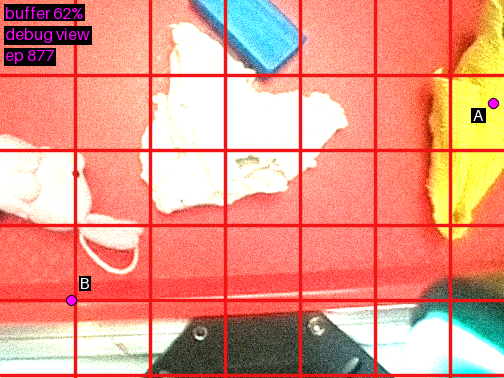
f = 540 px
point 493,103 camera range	27.2 cm
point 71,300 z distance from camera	26.8 cm
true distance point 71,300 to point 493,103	23.4 cm
